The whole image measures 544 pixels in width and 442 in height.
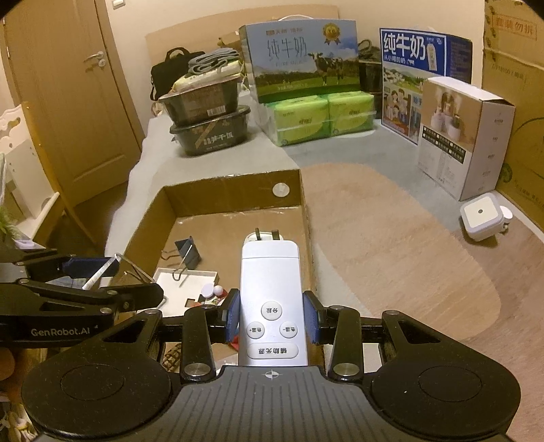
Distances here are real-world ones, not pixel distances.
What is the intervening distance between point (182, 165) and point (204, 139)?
8.2 centimetres

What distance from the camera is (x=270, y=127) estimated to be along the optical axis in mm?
555

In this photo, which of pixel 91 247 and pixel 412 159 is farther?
pixel 91 247

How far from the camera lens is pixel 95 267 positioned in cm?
19.4

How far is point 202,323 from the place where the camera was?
0.085m

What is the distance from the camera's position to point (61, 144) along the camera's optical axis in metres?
1.311

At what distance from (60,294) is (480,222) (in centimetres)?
43.6

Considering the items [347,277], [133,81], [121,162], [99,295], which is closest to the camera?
[99,295]

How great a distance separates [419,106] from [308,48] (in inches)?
11.10

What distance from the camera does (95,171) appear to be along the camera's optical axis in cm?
155.4

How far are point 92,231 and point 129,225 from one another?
3.999ft

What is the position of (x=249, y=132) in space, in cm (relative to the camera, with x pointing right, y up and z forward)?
(-5.9, 28.0, 65.6)

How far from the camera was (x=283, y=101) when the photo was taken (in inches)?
20.83

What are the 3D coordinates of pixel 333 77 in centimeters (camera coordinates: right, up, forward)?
(15.1, 38.4, 52.3)

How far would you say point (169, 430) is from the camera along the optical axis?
0.113 ft

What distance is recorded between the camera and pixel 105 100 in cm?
126.1

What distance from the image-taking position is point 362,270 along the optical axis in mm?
285

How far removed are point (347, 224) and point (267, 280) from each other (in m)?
0.235

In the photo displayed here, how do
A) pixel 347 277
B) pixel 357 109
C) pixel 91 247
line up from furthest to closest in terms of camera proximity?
pixel 91 247
pixel 357 109
pixel 347 277

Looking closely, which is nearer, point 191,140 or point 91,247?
point 191,140

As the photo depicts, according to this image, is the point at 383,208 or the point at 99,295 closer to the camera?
the point at 99,295

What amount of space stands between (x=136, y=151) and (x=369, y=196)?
1.727m

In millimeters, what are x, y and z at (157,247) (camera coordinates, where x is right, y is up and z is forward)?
(-162, -18, 336)
